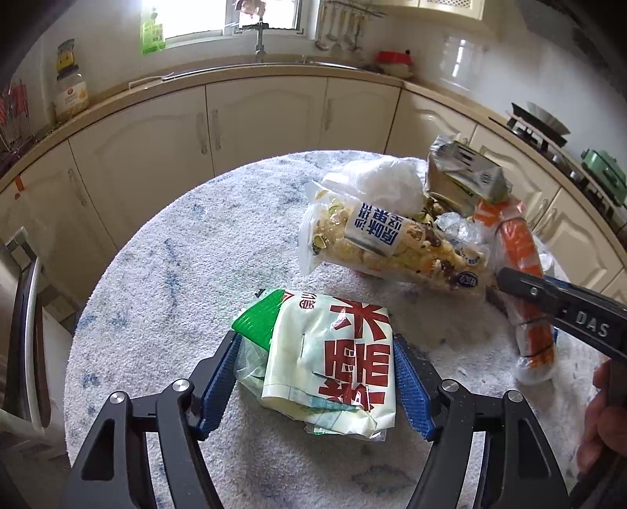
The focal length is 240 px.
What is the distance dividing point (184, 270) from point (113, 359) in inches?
3.29

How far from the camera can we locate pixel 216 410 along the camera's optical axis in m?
0.070

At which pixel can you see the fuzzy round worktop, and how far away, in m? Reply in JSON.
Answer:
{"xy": [176, 275], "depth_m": 0.156}

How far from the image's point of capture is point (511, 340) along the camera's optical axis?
145 millimetres

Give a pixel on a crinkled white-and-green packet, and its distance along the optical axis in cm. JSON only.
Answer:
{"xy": [326, 358], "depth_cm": 9.2}

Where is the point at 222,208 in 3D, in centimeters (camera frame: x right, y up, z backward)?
(-8.4, 5.9, -20.7)

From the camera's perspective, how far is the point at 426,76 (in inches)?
41.65

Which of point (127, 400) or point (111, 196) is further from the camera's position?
point (111, 196)

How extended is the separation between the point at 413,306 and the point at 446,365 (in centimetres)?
4.7

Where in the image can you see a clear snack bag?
[391,246]

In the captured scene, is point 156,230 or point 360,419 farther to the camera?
point 156,230

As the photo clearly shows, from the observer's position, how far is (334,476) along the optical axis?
0.298 feet

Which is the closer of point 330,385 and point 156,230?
point 330,385

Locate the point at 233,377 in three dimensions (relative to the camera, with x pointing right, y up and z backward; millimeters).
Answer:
(-35, -45, -94)

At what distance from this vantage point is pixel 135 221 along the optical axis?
22.31 inches

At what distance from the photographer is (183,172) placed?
568 mm

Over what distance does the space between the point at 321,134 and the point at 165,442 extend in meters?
0.868

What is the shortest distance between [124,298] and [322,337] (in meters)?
0.148

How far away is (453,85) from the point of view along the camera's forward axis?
959 millimetres

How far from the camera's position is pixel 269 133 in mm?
636
